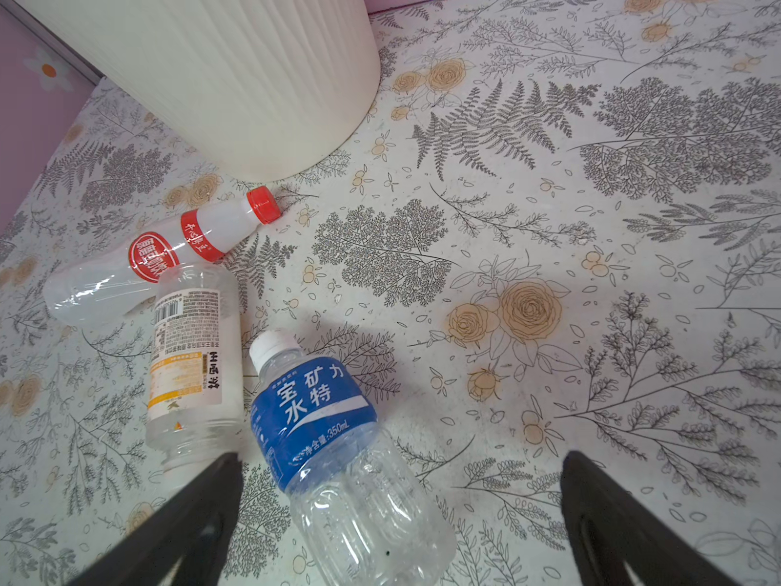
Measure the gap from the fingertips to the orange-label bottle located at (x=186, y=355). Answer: 7.6 inches.
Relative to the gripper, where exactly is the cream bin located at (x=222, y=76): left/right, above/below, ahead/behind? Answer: Left 5.0 inches, then up 4.2 inches, then forward 8.5 inches.
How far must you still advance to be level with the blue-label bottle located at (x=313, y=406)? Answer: 2.8 inches.
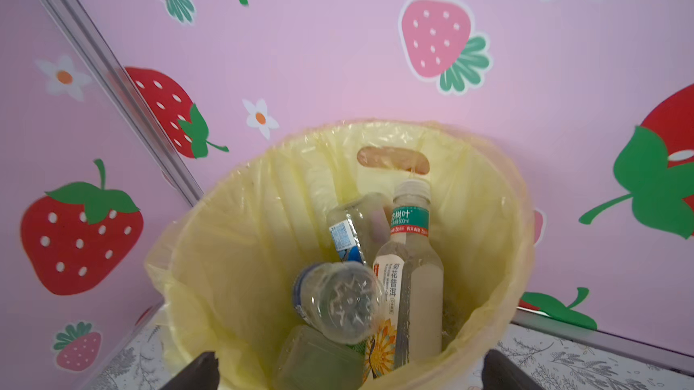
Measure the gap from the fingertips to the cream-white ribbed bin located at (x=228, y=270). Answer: 8.2 inches.
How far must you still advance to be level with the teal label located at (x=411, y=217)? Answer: 7.3 inches.
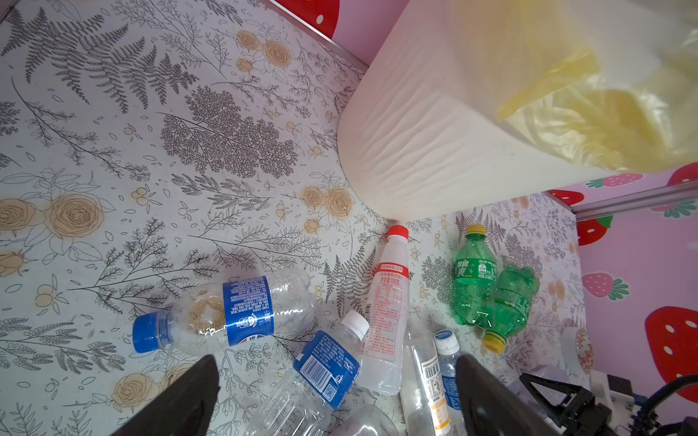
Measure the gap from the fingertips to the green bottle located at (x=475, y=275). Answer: 14.6 inches.
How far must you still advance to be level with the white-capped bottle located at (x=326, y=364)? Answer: 4.1 inches.
